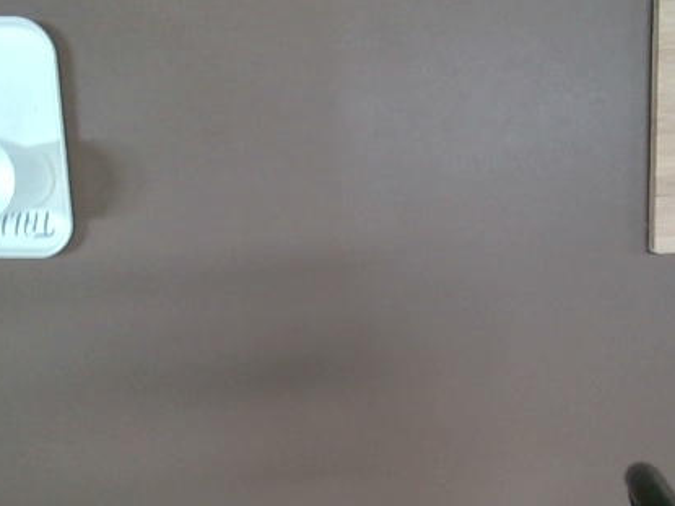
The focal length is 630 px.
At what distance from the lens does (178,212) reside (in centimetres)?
64.1

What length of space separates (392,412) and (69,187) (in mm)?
388

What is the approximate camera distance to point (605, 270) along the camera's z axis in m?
0.59

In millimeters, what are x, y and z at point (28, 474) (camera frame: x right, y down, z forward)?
(-330, 239, 697)

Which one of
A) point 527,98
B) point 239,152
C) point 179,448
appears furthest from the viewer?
point 179,448

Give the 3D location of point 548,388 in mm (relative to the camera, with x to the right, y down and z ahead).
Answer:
(216, 138, 616)

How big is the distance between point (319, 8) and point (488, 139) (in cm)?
19.6

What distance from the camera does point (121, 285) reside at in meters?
0.66

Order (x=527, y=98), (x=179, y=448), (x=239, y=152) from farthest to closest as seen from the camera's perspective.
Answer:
(x=179, y=448) > (x=239, y=152) > (x=527, y=98)

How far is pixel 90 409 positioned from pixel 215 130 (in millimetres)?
318

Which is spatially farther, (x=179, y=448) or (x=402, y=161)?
(x=179, y=448)

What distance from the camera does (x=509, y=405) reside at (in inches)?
24.52

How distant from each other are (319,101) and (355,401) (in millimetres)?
298

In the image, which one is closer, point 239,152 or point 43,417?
point 239,152

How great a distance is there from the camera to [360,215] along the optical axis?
619 millimetres

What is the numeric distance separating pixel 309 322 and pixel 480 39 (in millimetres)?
316

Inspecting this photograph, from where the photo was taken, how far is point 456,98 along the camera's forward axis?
1.949ft

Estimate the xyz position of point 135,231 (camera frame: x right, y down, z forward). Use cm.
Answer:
(-19.7, -1.9, 64.9)

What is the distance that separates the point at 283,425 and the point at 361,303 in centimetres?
15.5

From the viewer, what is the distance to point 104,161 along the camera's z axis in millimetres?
644

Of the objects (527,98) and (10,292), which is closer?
(527,98)

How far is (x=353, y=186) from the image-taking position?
61.6cm

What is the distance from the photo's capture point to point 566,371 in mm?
611
